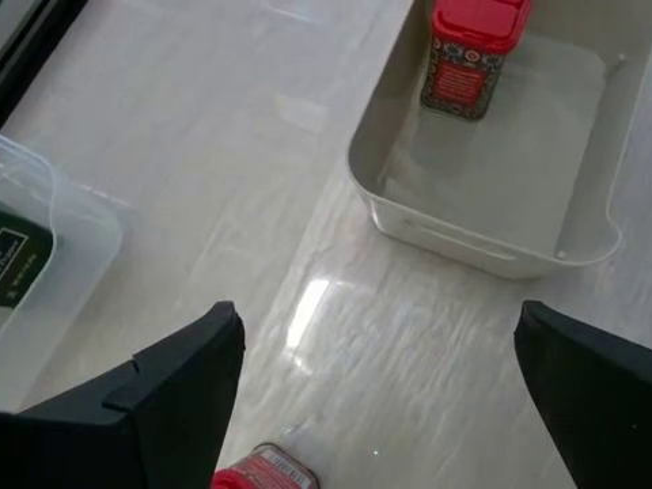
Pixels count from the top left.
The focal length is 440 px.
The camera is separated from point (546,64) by 312 mm.
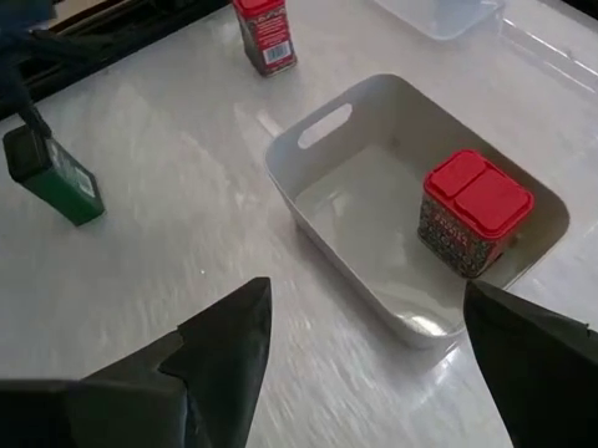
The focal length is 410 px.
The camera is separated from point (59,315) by 376 mm.
